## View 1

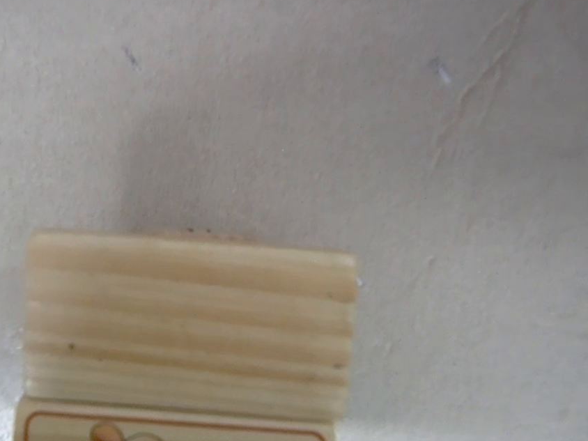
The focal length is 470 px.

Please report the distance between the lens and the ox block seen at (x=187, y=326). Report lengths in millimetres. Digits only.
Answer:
81
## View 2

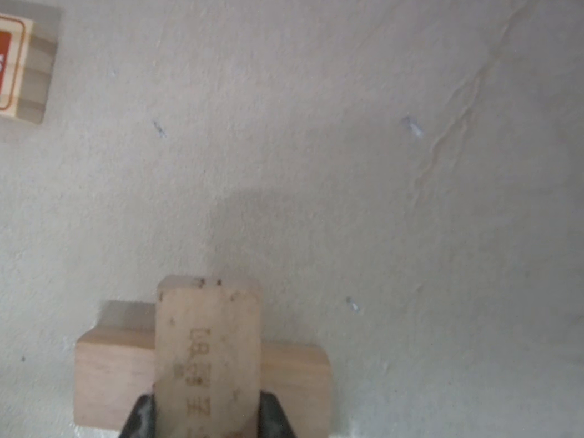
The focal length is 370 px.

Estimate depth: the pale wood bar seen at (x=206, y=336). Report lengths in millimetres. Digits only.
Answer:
86
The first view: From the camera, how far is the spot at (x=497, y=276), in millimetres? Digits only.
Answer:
144
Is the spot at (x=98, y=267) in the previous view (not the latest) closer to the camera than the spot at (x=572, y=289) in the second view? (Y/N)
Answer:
Y.
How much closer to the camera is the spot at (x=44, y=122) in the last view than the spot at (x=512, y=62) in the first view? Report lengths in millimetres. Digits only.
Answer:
27
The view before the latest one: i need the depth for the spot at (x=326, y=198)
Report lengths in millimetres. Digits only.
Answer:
131
